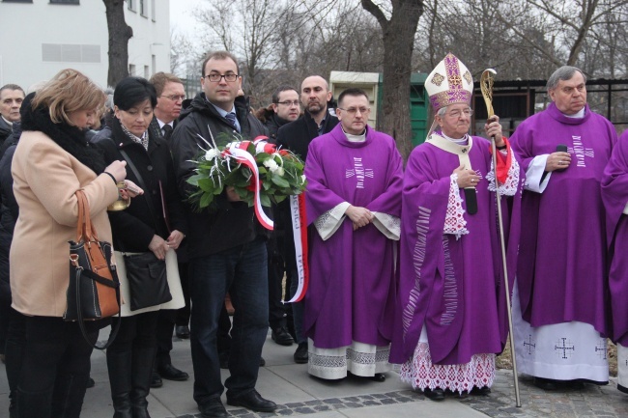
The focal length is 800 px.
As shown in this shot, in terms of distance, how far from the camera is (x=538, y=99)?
843 inches

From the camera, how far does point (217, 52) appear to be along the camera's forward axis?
5.20m

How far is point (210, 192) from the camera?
4.59 m

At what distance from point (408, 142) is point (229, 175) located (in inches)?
397

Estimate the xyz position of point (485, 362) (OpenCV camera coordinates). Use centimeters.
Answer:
(120, 107, 561)

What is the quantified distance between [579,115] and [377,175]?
1551 mm

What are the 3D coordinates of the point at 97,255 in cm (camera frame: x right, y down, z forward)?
(-104, 22, 387)

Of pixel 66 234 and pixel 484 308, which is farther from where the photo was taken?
pixel 484 308

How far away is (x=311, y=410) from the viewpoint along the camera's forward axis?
5.22m

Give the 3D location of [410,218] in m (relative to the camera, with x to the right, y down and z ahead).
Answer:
(0.67, 0.07, 5.62)

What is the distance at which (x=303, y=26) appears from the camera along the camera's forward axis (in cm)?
1594

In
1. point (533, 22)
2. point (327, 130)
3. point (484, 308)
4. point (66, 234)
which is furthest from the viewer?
point (533, 22)

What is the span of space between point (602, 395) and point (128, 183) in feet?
12.0

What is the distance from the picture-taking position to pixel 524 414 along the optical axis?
525 centimetres

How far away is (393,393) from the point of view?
568cm

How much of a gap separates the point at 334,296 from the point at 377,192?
2.70 feet

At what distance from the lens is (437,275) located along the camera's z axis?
5508 millimetres

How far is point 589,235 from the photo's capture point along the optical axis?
5.74 m

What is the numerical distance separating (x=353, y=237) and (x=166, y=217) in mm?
1551

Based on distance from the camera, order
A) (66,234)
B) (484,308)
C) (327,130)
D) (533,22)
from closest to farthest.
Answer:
(66,234), (484,308), (327,130), (533,22)

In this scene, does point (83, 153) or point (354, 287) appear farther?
point (354, 287)

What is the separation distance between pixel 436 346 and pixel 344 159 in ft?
4.90

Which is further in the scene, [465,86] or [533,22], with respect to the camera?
[533,22]
